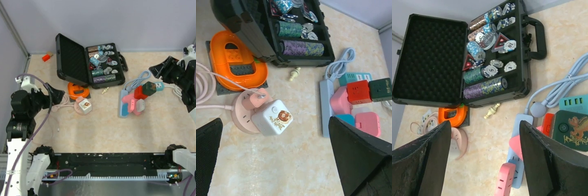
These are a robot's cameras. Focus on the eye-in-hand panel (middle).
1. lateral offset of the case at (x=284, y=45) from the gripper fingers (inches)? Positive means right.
0.7
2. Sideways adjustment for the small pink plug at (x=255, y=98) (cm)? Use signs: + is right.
-4.3
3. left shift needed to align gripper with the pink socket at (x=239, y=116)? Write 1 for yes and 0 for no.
1
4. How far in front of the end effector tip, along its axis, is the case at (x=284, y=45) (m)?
0.293
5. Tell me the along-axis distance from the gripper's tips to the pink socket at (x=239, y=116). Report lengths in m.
0.127
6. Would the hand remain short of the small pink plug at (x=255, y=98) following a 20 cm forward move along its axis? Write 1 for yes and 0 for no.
0
